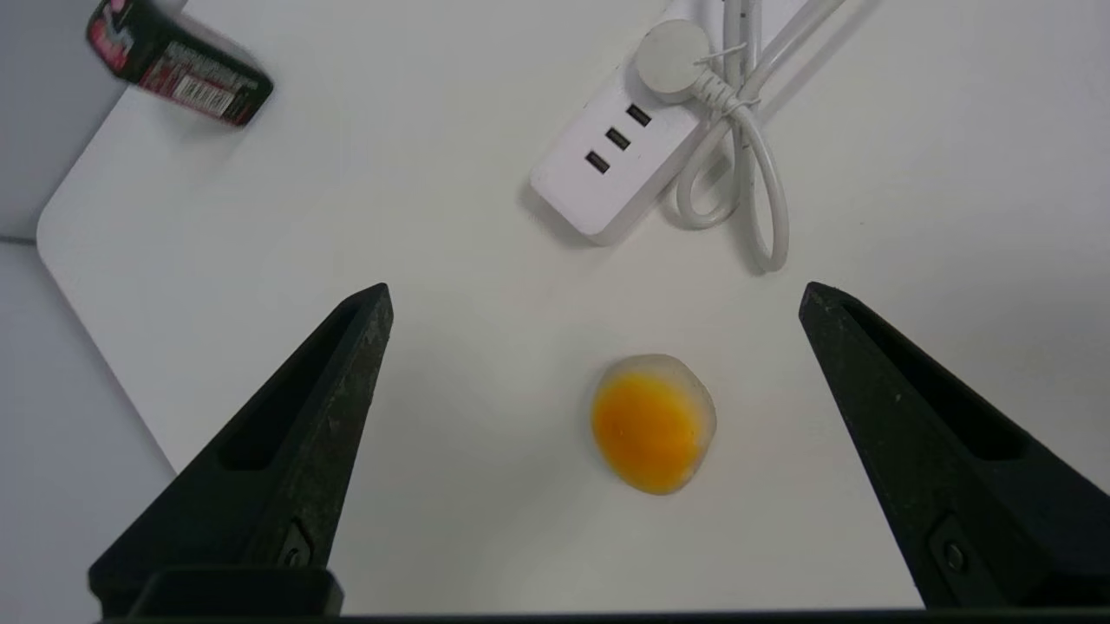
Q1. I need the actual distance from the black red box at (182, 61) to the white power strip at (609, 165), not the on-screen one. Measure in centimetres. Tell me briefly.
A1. Straight line: 25.1 centimeters.

